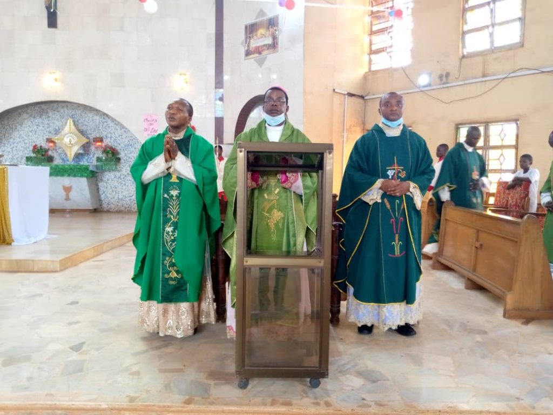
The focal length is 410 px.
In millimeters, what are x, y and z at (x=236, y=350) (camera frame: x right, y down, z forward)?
(-224, 806, 2291)

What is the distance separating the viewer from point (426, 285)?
4.68 metres

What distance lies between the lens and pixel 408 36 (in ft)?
35.1

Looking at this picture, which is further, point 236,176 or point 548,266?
point 548,266

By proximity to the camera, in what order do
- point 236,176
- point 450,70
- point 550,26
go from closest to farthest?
point 236,176, point 550,26, point 450,70

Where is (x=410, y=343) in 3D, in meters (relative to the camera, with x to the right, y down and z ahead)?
(1.00, 1.02, 3.04)

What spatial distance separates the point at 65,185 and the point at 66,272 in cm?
676

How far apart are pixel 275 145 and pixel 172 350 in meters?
1.67

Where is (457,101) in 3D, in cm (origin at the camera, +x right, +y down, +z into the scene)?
(435, -256, 978)

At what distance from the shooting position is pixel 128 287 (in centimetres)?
445

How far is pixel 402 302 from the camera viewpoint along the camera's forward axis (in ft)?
10.4

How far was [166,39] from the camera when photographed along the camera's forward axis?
35.9 feet

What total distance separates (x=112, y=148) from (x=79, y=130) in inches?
43.4

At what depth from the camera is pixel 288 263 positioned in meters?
2.19

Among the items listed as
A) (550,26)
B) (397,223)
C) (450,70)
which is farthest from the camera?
(450,70)

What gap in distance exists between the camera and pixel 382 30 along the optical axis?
36.9 feet

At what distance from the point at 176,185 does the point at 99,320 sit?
1426 millimetres

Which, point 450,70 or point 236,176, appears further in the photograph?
point 450,70

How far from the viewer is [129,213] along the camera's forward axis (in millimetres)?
11461

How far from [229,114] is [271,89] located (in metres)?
8.45

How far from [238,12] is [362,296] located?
31.7 ft

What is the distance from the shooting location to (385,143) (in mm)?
3203

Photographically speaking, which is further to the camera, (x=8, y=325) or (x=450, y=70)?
(x=450, y=70)
